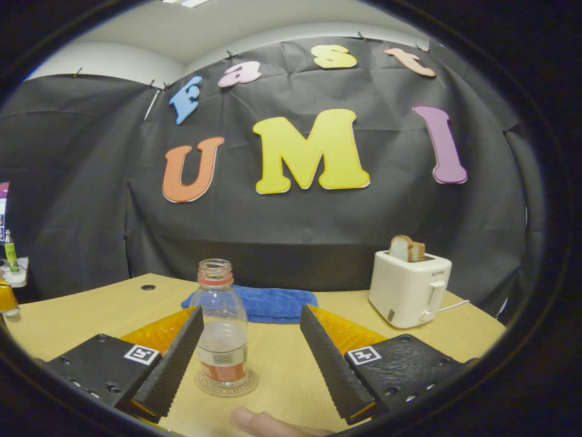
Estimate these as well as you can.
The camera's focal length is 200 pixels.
Which is the more distant of the spot at (346, 201) and the spot at (279, 315)? I'd go with the spot at (346, 201).
How far away does the white toaster @ (408, 288) sit from the point where this was shot? Roughly 11.6 inches.
depth check: the spot at (214, 187) vs the spot at (133, 247), which is farther The more distant is the spot at (133, 247).
Let me know the depth of the spot at (182, 118). The camera is 30.1 inches from the spot at (182, 118).
